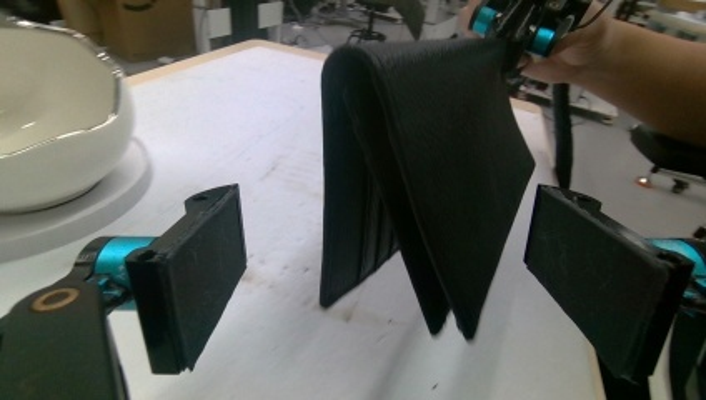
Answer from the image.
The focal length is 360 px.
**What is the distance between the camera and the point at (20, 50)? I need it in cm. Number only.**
24.8

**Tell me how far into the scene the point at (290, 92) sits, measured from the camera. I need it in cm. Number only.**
50.0

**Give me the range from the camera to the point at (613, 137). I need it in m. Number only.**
2.750

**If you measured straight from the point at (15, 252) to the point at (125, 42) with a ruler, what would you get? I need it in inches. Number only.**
103.7

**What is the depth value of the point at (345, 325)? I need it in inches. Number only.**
8.4

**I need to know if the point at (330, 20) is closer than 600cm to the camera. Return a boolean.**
true

